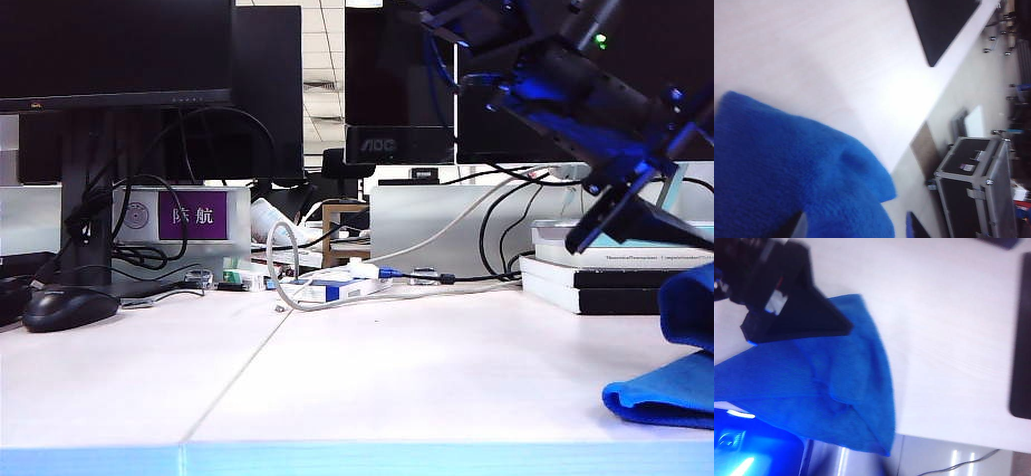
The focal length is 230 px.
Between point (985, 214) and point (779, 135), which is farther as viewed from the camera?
point (985, 214)

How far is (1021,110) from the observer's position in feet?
14.664

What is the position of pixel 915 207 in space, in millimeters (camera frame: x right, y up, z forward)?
(310, -649, 1699)

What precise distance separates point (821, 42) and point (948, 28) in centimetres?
27.5

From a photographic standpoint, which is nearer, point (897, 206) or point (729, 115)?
point (729, 115)

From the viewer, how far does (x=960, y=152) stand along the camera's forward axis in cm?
197.9

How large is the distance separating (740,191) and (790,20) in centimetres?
13.0

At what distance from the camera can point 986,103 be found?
3196mm

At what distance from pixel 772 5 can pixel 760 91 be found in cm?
6.4

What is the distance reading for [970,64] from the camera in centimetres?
274.5

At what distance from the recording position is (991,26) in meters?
3.344

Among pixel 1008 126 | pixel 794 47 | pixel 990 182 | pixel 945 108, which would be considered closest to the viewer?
pixel 794 47

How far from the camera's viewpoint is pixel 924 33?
33.6cm

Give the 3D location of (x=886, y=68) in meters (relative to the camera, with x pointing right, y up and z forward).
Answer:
(0.017, 0.060, 0.275)

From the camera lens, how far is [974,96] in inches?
111.10

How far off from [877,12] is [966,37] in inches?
11.34

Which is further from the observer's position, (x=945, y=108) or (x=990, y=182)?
(x=945, y=108)

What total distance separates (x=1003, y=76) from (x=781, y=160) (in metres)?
4.445

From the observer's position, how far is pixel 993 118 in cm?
345.3

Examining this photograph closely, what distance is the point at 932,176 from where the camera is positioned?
6.397 feet

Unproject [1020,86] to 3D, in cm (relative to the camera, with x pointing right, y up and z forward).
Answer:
(287.5, 62.3, 448.6)

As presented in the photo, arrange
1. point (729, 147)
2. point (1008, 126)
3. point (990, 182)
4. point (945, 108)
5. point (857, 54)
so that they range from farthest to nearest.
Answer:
point (1008, 126) > point (945, 108) > point (990, 182) > point (857, 54) > point (729, 147)

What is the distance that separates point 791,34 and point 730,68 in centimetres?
5.4
